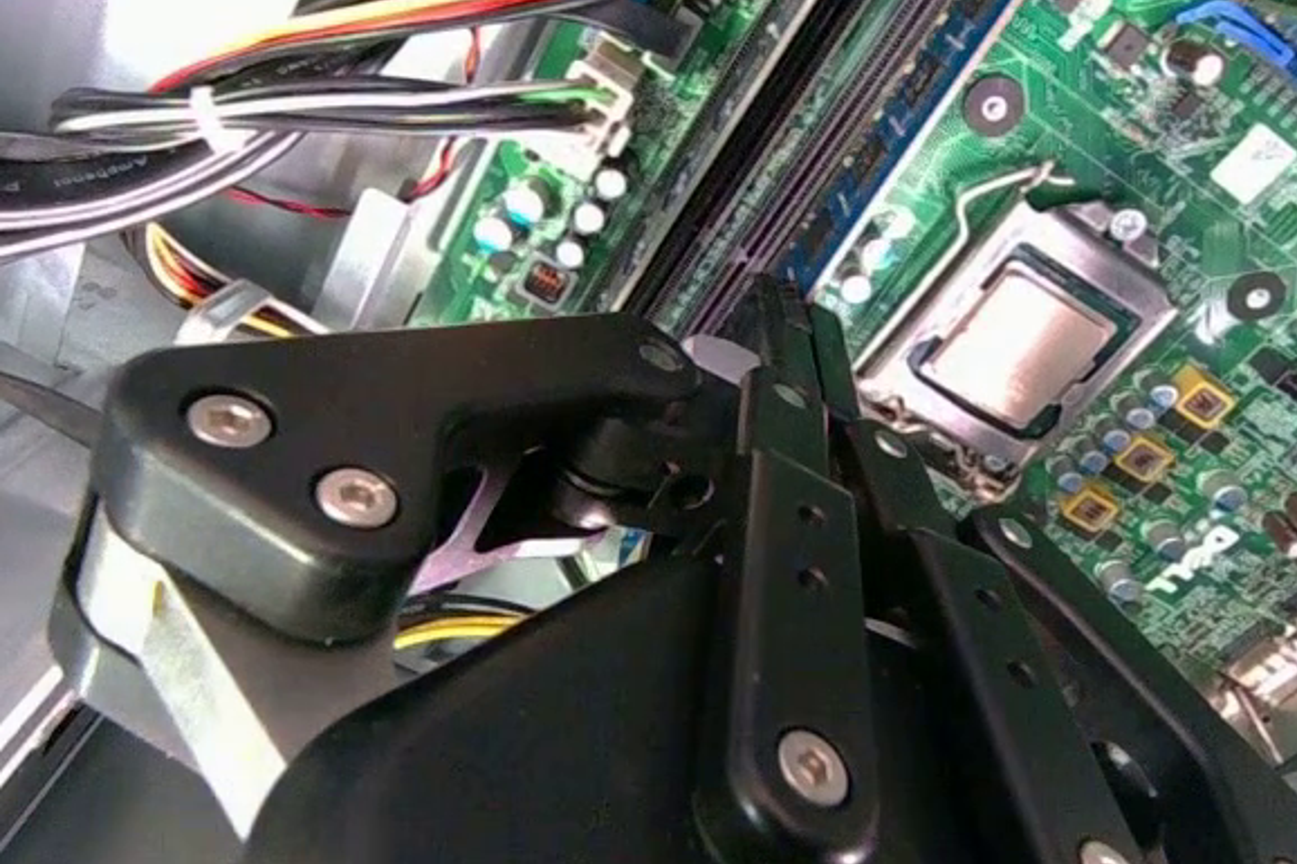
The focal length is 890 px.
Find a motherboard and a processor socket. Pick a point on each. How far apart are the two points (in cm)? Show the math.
Motherboard: pixel (1100, 182), depth: about 18.2 cm
Processor socket: pixel (1010, 339), depth: about 19.6 cm
Difference across the image: about 3.5 cm
Depth difference = 19.6 - 18.2 = 1.4 cm
Distance = sqrt(difference across the image^2 + depth difference^2) = sqrt(3.5^2 + 1.4^2) = 3.8 cm
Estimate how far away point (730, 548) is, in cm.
8.9
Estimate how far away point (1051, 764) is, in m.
0.076
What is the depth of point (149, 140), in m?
0.129
